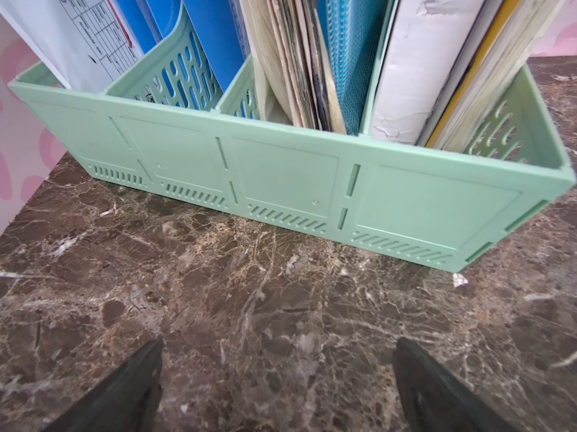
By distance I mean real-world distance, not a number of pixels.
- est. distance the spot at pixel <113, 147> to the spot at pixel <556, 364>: 313 millimeters
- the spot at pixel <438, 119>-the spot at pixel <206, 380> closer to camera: the spot at pixel <206, 380>
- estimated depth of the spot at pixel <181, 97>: 215 millimeters
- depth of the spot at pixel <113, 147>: 179 millimeters
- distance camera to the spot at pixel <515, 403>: 135 millimeters
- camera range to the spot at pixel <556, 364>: 144 millimeters
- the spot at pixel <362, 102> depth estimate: 171 millimeters
